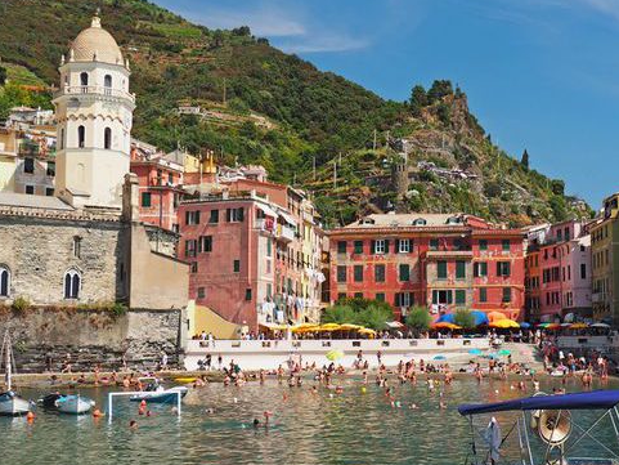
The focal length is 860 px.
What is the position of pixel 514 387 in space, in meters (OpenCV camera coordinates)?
(13.68, 10.36, 56.31)

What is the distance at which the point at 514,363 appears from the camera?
69610 millimetres

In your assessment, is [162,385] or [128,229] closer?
[162,385]

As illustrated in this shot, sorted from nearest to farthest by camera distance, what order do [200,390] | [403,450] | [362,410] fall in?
[403,450] → [362,410] → [200,390]

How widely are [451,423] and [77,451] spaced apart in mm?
15911

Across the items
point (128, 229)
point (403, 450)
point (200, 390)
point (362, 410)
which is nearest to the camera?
point (403, 450)

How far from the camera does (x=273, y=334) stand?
76950 mm

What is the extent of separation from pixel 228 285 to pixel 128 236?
13784 mm

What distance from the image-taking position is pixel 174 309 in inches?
2623

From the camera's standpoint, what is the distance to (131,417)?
42.8m

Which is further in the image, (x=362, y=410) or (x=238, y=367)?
(x=238, y=367)

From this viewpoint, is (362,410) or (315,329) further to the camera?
(315,329)

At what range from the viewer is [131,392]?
155 ft

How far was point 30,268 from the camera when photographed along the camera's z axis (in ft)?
213

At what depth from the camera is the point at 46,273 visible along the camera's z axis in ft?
214

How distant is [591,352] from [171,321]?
34410 millimetres

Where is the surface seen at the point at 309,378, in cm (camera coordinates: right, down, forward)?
(4, 1091, 6466)

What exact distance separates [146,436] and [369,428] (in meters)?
9.38

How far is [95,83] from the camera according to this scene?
3004 inches

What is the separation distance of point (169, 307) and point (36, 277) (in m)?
9.56

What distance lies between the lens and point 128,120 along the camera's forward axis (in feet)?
259

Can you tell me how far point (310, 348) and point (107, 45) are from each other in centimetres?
3222

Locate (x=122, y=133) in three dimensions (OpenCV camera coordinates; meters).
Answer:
(-16.28, -8.72, 78.30)
